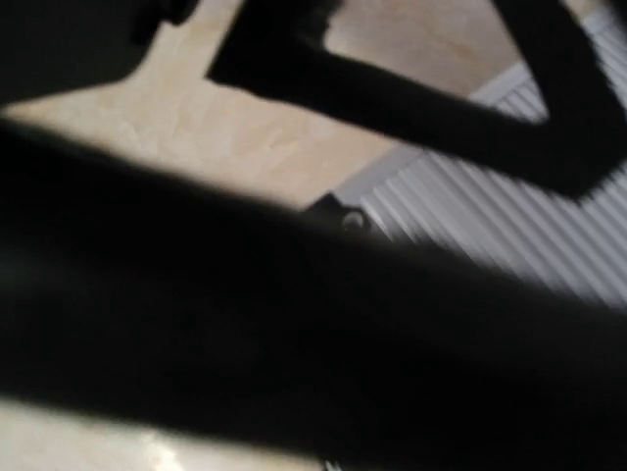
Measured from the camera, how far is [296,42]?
0.092m

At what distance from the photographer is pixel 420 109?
8.8 cm

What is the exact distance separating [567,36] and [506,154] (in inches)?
0.91

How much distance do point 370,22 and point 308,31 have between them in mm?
191

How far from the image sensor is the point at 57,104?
0.958 feet

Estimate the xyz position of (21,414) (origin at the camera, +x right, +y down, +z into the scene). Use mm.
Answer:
(-137, 85, 211)

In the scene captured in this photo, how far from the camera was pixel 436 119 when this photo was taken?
88mm

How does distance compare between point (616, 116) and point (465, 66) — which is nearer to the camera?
point (616, 116)

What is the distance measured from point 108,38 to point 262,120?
185mm

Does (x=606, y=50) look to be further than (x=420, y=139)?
Yes

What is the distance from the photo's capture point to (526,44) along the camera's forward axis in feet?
0.259

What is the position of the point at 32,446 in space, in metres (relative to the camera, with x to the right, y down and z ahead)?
(-0.127, 0.097, 0.203)

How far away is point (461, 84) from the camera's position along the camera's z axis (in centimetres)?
23.4

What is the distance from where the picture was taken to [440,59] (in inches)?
9.56

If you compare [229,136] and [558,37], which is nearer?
[558,37]

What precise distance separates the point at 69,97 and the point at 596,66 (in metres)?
0.301

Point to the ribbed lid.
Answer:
(509, 225)

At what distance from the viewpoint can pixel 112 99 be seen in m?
0.282
